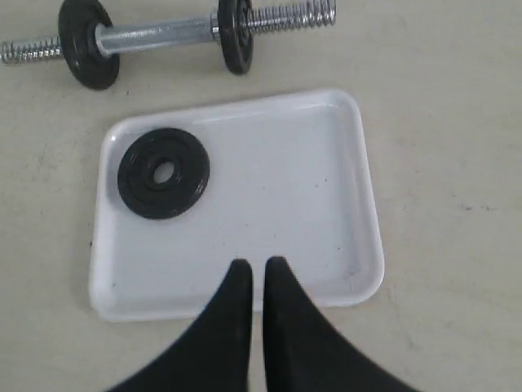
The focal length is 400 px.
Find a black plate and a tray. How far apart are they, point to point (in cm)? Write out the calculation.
Black plate: pixel (164, 171), depth: about 40.7 cm
Tray: pixel (285, 188), depth: about 38.1 cm
Difference across the image: about 12.2 cm
Depth difference = 40.7 - 38.1 = 2.6 cm
Straight-line distance = sqrt(difference across the image^2 + depth difference^2) = sqrt(12.2^2 + 2.6^2) = 12.5 cm
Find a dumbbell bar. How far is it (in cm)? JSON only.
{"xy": [156, 34], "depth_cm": 40.8}
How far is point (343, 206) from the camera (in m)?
0.36
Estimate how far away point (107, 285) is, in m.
0.38
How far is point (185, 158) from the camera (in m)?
0.40
